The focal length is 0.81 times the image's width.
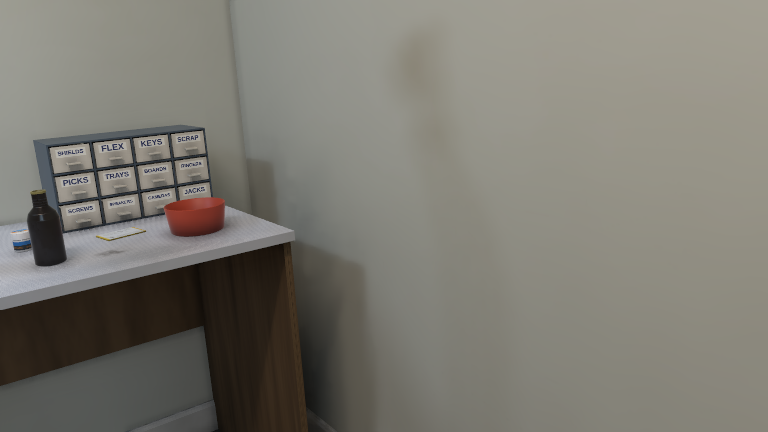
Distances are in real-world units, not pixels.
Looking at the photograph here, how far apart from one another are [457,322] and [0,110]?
3.949 feet

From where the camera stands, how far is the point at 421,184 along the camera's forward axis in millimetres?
1268

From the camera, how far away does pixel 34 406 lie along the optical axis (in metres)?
1.675

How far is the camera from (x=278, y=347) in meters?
1.497

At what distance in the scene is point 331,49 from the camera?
4.715 feet

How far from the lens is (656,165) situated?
85.5 cm

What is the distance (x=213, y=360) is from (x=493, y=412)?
1.007 m

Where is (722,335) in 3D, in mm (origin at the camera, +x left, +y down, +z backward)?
(-445, 157, -826)

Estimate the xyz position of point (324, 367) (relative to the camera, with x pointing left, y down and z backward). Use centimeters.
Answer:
(16.7, 42.6, -176.5)

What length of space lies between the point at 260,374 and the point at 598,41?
3.824ft

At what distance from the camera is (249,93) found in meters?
1.821

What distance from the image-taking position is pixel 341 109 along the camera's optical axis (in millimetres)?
1450

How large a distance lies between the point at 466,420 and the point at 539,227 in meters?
0.484

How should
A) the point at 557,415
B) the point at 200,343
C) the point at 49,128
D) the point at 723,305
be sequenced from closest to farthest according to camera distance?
the point at 723,305 → the point at 557,415 → the point at 49,128 → the point at 200,343

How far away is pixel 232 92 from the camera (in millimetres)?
1865

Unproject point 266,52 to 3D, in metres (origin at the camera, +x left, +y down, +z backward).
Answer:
(0.317, -0.441, -1.691)

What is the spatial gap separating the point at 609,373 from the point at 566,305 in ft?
0.401

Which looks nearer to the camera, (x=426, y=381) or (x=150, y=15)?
(x=426, y=381)

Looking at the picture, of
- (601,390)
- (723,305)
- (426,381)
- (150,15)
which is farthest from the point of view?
(150,15)

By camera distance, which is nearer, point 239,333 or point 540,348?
point 540,348

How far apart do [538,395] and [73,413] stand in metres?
1.315

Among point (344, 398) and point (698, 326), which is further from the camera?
point (344, 398)

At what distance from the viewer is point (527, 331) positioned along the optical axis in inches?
43.61
